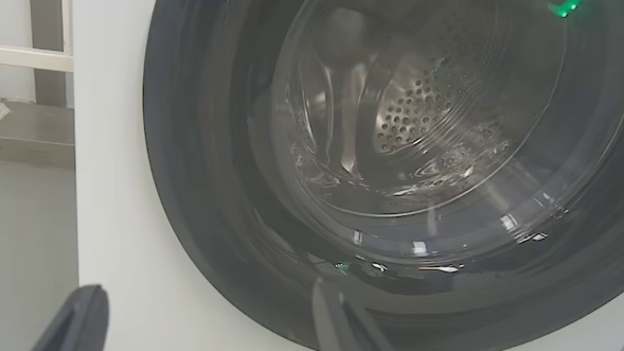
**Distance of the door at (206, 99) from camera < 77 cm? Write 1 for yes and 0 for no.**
1

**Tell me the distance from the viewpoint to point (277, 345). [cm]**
roughly 51.7 cm

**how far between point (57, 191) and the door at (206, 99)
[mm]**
roughly 840 mm

